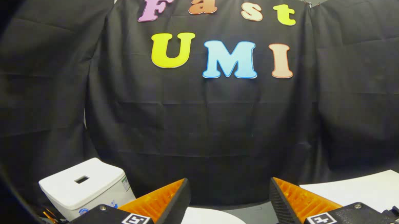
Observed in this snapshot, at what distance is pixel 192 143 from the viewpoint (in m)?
1.055

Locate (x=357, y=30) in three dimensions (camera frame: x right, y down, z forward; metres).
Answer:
(0.972, -0.631, 0.585)

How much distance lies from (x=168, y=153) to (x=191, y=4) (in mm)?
1355

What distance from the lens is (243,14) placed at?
1085mm

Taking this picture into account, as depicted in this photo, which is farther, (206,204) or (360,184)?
(206,204)

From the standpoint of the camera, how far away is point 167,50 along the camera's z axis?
1.112 metres

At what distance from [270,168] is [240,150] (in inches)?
11.32

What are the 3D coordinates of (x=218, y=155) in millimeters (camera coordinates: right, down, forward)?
(115, 323, 1042)

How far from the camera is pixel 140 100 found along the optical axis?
109.7 cm

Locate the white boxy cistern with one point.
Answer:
(81, 182)

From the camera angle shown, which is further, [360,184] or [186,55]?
[186,55]

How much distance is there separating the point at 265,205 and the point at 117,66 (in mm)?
1615

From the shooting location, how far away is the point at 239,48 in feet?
3.463

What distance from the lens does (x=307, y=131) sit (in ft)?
3.205

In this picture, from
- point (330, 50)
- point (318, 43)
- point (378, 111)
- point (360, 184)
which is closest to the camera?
point (360, 184)

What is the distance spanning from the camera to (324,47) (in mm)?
877

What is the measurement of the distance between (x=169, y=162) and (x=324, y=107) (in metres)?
1.090

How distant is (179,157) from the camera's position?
41.89 inches
